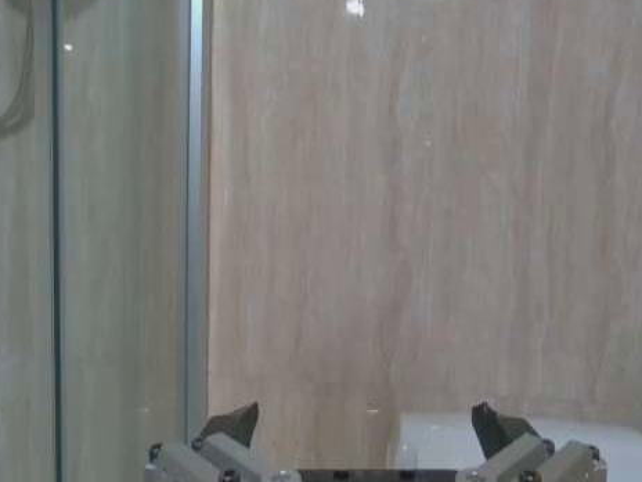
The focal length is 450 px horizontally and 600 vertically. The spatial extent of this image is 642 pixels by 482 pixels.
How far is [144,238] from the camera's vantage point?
2.520 ft

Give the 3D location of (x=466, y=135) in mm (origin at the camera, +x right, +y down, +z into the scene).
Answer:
(275, -148, 836)

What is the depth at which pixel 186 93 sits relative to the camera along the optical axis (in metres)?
0.848

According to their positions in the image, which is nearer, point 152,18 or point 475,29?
point 152,18

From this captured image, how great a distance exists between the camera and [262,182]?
887mm

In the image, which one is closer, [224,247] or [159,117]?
[159,117]

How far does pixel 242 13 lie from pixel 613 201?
0.754 metres

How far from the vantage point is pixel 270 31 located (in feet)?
2.896

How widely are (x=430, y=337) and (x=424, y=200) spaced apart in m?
0.200

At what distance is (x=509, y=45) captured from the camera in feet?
2.701

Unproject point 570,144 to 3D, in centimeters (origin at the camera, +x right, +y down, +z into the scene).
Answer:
(46.8, -13.5, 81.6)

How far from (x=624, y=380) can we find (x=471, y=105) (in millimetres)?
498

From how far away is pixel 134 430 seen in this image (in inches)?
28.71

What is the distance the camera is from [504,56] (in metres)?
0.825

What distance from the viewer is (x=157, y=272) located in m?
0.812

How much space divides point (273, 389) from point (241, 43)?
0.510 metres

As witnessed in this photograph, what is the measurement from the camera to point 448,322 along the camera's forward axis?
33.54 inches

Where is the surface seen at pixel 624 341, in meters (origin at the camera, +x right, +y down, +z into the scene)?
(0.586, 0.145, 0.815)

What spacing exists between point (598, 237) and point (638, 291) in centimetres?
11.1

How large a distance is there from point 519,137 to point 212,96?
23.22 inches
